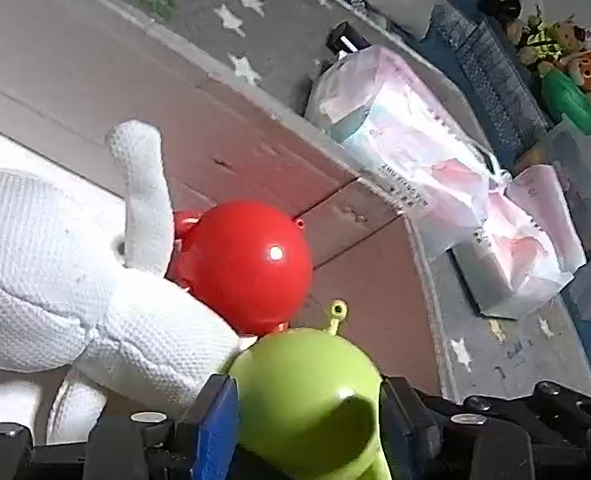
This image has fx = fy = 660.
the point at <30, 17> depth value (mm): 175
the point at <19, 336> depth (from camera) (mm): 140
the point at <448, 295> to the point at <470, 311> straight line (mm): 27
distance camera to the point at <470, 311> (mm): 424
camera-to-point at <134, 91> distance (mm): 201
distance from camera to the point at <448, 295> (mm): 409
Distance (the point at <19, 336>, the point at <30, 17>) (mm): 95
